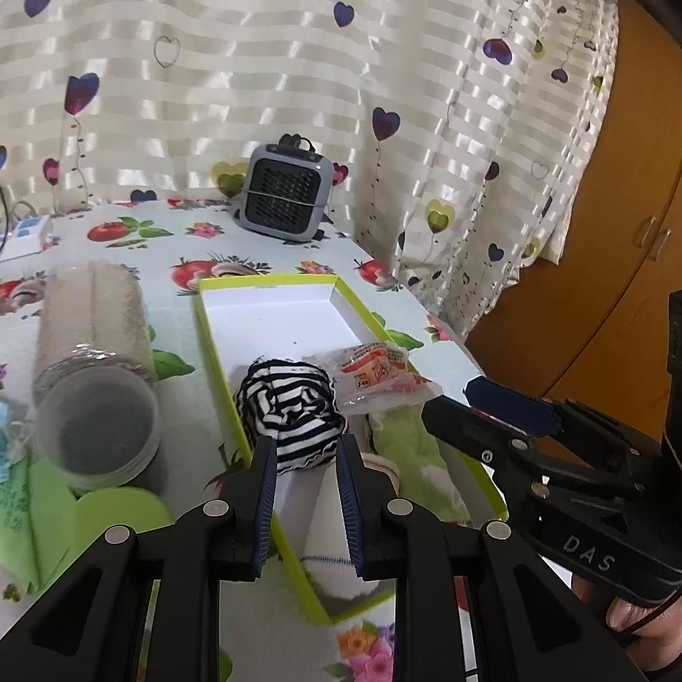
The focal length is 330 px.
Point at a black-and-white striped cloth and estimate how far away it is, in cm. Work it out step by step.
Pixel: (284, 401)
Endpoints: (271, 359), (310, 466)
Span in the image = sqrt((310 - 271)^2 + (466 - 359)^2) = 114 px
Physical span ≈ 7.5 cm
Distance = focal length * physical span / span in the image = 330 * 7.5 / 114 = 21.7 cm
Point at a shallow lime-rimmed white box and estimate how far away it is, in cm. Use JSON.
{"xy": [249, 317], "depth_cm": 30.4}
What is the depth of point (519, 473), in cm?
9.1
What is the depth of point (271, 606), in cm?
14.5
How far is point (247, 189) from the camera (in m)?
0.41
